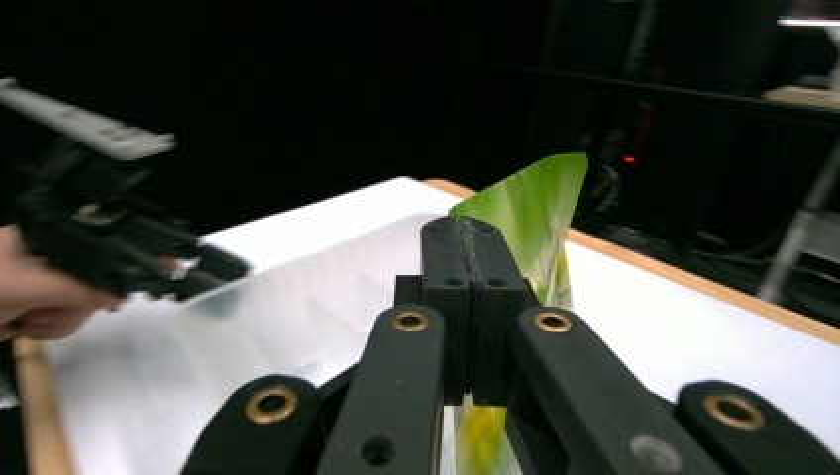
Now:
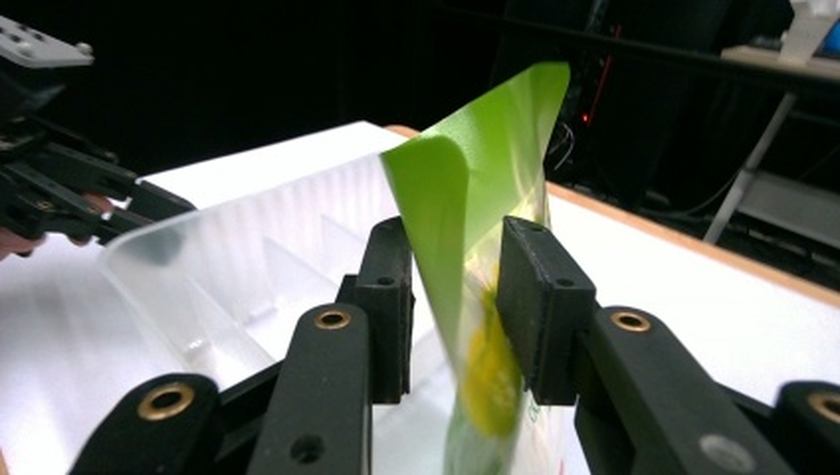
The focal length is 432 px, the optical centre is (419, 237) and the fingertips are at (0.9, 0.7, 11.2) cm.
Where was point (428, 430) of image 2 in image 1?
out of view
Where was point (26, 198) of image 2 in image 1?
[116, 265]
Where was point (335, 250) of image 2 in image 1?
[371, 307]
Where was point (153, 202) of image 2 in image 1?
[215, 266]
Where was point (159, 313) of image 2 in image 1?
[217, 367]
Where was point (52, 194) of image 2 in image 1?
[136, 260]
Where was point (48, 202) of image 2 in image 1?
[133, 267]
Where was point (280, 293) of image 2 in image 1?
[321, 349]
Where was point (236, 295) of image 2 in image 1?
[284, 351]
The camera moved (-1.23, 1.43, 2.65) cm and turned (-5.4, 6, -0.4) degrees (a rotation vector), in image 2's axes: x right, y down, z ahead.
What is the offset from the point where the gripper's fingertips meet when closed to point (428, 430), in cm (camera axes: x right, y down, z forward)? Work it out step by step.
In image 1: out of view, so can't triangulate
Depth by eye: about 24.6 cm
Right of the camera = (x - centre x) * depth / focal length = (428 - 419) * 24.6 / 432 = 0.5 cm
Down from the camera = (y - centre y) * depth / focal length = (430 - 237) * 24.6 / 432 = 11.0 cm
From the fingertips = (right, down, depth) - fingertips = (0.5, 11.0, 24.6) - (0.9, 0.7, 11.2) = (-0.4, 10.3, 13.4) cm
Between the fingers? no
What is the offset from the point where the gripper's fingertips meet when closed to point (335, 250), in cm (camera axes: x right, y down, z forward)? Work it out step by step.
In image 1: (371, 307)
Lens distortion: small
With the camera's turn undone = (371, 307) rotated by (5.4, -6, 0.4) degrees = (325, 266)
Parallax in y = 266 - 250 = 16 px
Pixels from centre = 266 - 237 = 29 px
Depth = (focal length * move down - pixels from centre * move ahead) / parallax = (432 * 1.43 - 29 * 2.65) / 16 = (617.76 - 76.85) / 16 = 540.91 / 16 = 33.8 cm
Right of the camera = (x - centre x) * depth / focal length = (335 - 419) * 33.8 / 432 = -6.6 cm
Down from the camera = (y - centre y) * depth / focal length = (250 - 237) * 33.8 / 432 = 1.0 cm
From the fingertips = (right, down, depth) - fingertips = (-6.6, 1.0, 33.8) - (0.9, 0.7, 11.2) = (-7.5, 0.3, 22.6) cm
Between the fingers? no
